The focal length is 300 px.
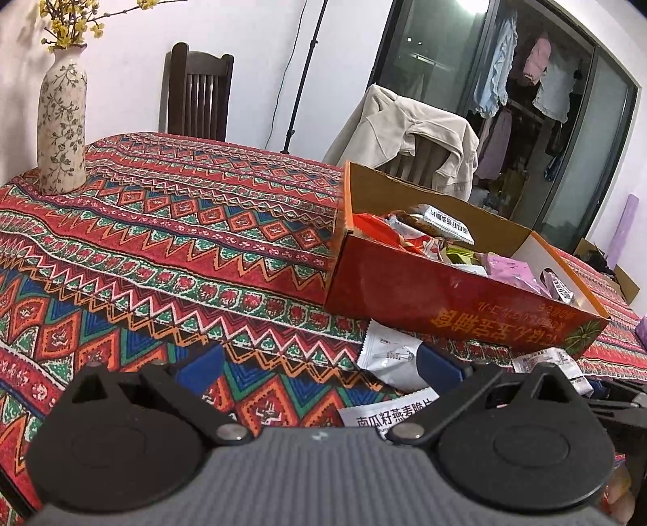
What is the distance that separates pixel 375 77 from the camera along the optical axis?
1.586 m

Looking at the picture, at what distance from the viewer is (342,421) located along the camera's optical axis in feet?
0.513

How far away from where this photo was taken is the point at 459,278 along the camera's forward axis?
0.662 feet

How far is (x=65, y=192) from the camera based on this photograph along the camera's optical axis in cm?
27.4

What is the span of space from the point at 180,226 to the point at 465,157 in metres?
1.118

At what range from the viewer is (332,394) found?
17.2 centimetres

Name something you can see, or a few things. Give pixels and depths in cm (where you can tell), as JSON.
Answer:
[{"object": "white packet", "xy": [388, 356], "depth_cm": 18.7}, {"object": "floral vase", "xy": [61, 125]}, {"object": "beige jacket", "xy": [409, 133], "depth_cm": 103.4}, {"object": "patterned red tablecloth", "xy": [162, 242], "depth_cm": 25.2}, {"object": "wooden chair", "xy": [198, 96], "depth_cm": 75.3}]

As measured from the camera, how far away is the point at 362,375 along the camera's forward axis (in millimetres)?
190

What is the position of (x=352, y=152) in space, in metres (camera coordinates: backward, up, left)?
(-1.063, 0.433, -0.115)

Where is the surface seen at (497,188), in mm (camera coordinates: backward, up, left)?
(-3385, 1065, -2324)

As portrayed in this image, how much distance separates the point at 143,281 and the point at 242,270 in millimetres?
83

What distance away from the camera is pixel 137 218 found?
270mm

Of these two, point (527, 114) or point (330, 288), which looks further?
point (527, 114)

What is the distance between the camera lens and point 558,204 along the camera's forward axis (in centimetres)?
198.5

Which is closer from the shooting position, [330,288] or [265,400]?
[265,400]

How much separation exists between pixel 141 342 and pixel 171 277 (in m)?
0.067

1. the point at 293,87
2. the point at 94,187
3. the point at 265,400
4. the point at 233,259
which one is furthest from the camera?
the point at 293,87

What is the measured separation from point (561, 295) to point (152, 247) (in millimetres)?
405
